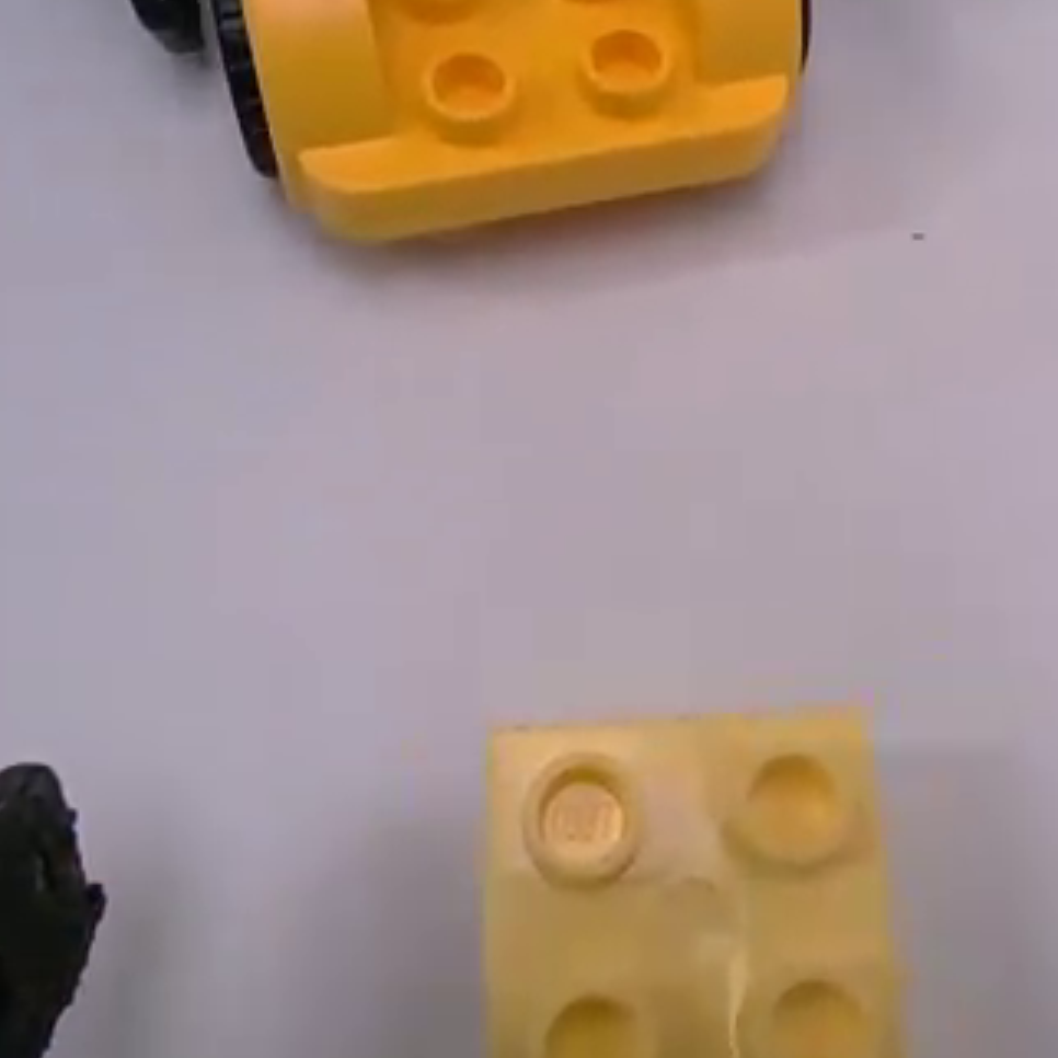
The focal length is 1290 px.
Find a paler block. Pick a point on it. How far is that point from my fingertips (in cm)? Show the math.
Where the fingertips would meet: at (703, 832), depth ≈ 9.5 cm
Paler block: at (694, 977), depth ≈ 9.7 cm
Ahead = object depth − fingertip depth = 9.7 − 9.5 = 0.2 cm
Right of the fingertips ≈ -0.1 cm
Down from the fingertips ≈ 1.2 cm
Distance = √(ahead² + right² + down²) = √(0.2² + (-0.1)² + 1.2²) = 1.2 cm
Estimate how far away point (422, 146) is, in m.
0.129
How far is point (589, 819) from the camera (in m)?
0.101
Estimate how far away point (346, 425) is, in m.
0.136
